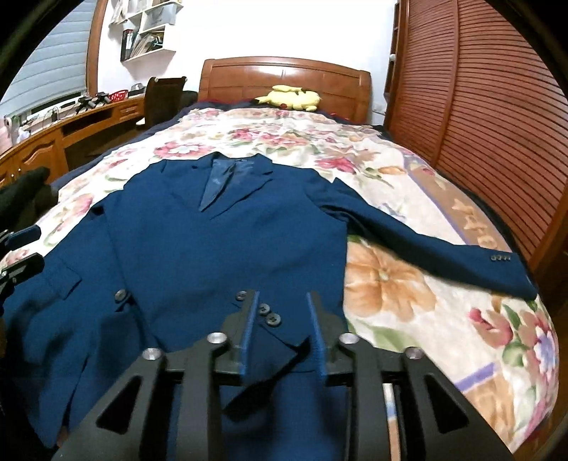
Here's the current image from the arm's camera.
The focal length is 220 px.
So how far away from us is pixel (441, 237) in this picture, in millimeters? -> 350 millimeters
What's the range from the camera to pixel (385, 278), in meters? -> 0.262 meters
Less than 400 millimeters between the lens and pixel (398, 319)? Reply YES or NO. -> YES
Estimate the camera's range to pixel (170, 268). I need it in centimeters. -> 22.0 centimeters
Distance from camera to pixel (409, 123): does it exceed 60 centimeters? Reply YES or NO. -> YES
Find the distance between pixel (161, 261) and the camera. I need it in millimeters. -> 224 millimeters
